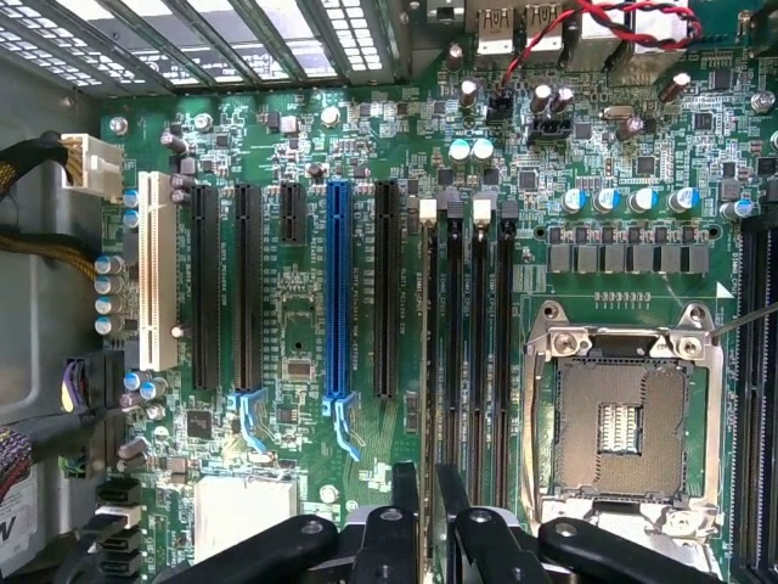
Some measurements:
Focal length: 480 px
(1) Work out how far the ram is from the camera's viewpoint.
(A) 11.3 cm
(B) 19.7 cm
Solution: B
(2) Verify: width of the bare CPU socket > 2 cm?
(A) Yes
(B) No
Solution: A
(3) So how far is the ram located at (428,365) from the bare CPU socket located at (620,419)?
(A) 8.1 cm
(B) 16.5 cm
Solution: A
